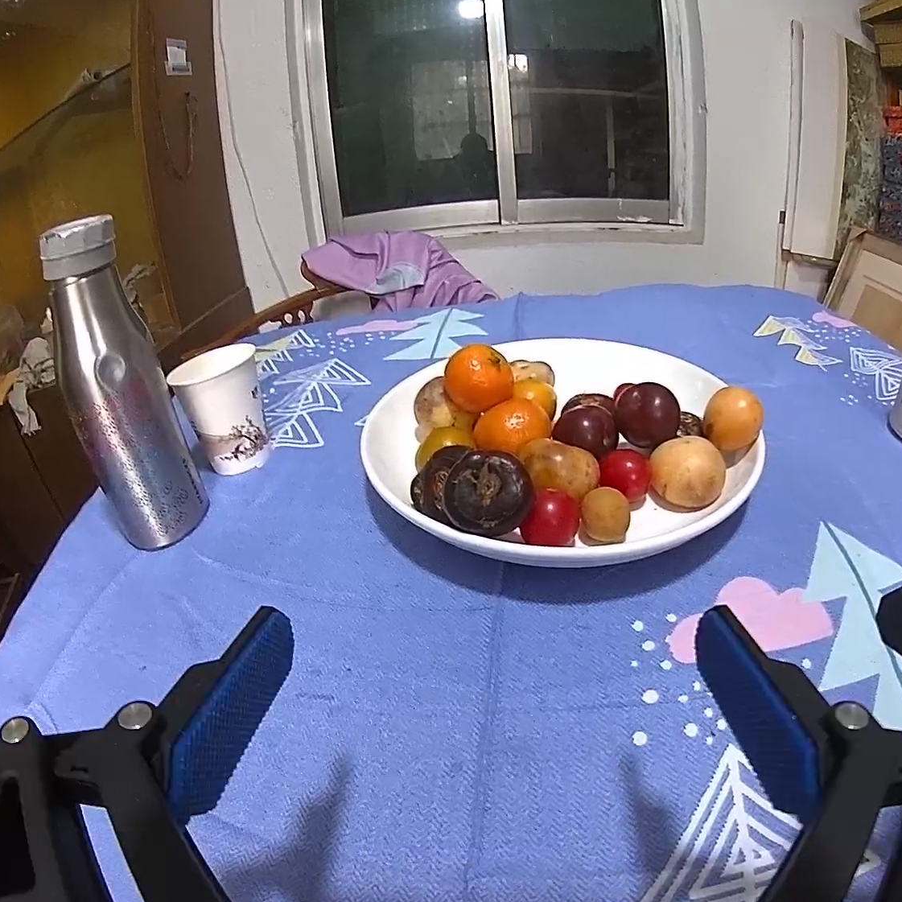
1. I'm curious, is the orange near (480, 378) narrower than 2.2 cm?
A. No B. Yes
A
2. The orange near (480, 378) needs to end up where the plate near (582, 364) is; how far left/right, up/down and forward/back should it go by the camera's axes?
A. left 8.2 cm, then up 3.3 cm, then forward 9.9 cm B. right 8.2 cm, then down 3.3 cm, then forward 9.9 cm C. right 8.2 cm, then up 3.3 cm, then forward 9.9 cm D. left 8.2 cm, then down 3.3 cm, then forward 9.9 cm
C
